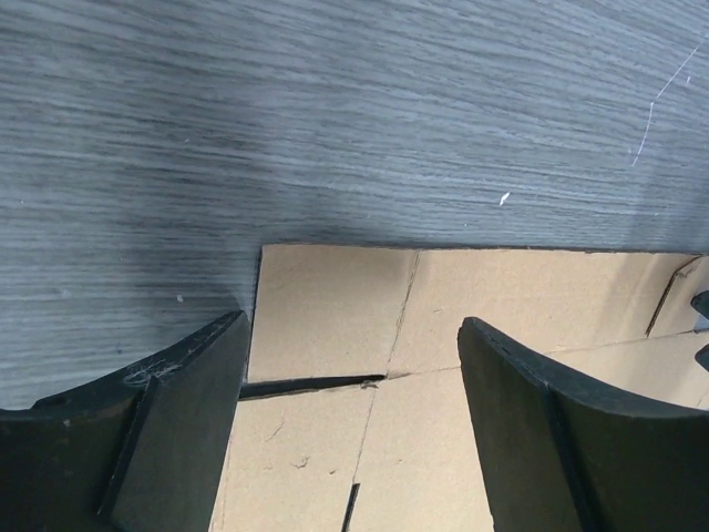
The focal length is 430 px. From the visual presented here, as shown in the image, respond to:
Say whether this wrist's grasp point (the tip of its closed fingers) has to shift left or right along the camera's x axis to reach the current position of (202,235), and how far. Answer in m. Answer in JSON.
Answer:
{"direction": "left", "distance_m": 0.045}

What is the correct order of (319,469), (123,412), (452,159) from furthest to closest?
1. (319,469)
2. (452,159)
3. (123,412)

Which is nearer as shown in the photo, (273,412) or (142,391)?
(142,391)

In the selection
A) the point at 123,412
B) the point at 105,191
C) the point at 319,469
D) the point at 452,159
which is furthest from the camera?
the point at 319,469

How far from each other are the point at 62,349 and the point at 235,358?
51 mm

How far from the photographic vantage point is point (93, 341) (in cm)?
13.2

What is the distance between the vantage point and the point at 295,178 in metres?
0.139

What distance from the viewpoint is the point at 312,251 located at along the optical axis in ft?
0.498

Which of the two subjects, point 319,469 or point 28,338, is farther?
point 319,469

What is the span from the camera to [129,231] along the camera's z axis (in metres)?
0.124

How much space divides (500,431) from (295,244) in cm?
8.5

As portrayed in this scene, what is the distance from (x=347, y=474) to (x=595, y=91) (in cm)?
20.1

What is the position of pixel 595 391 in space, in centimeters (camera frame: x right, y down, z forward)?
(4.5, 2.3, 8.1)

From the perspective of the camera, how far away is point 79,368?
133mm

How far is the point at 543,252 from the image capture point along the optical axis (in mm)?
204

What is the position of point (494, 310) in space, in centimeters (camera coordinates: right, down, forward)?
(6.6, 2.0, 20.4)

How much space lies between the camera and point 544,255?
0.205m

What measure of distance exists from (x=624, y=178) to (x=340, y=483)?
0.654 ft

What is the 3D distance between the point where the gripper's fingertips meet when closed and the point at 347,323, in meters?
0.021

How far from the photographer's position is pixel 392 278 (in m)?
0.171

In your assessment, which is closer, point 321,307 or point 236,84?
point 236,84

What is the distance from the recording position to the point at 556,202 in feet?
0.639

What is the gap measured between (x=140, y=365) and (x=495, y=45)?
0.490 ft

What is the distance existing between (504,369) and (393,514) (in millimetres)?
170

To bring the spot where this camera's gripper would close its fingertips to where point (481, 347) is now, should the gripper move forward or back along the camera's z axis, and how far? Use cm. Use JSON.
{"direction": "back", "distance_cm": 2.8}

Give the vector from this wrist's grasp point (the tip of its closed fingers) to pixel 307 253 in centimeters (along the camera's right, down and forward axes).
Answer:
(-1.4, -2.2, 0.2)

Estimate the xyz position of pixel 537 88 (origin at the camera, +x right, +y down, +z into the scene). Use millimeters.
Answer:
(70, -69, 165)
